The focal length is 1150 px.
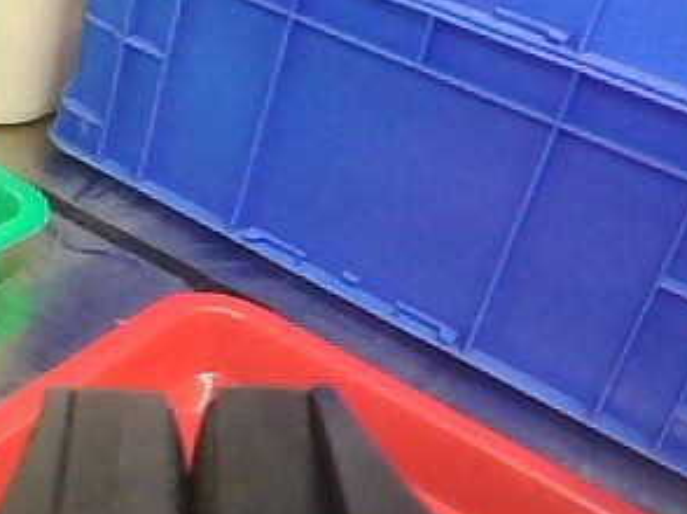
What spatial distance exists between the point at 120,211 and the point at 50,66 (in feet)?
0.353

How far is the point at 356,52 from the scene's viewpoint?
55.6cm

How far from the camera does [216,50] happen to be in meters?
0.589

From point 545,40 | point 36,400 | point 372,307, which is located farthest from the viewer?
point 372,307

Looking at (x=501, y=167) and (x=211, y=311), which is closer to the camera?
(x=211, y=311)

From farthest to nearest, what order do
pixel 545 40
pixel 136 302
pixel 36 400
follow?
1. pixel 136 302
2. pixel 545 40
3. pixel 36 400

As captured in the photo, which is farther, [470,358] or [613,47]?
[470,358]

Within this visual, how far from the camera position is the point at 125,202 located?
0.636 metres

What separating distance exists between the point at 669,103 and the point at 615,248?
0.236ft

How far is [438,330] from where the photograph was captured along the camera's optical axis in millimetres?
587

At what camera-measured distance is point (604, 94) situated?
51.2 cm

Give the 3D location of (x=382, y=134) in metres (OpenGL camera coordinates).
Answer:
(0.019, 0.060, -0.566)

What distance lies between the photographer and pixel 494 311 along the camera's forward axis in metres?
0.572

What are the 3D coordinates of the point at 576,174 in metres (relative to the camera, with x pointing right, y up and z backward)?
(0.102, 0.038, -0.531)

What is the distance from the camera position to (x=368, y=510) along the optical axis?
3.70 inches

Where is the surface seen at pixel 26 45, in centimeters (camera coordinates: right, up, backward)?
(-18.1, 12.1, -64.1)

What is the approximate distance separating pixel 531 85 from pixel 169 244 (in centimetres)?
20.8

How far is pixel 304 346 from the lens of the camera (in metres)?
0.506

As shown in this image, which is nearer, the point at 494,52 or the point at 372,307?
the point at 494,52

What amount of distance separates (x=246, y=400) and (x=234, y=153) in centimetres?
49.9

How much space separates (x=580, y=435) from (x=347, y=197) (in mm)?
156

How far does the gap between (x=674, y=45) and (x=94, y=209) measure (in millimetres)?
305

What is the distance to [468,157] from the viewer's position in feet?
1.808
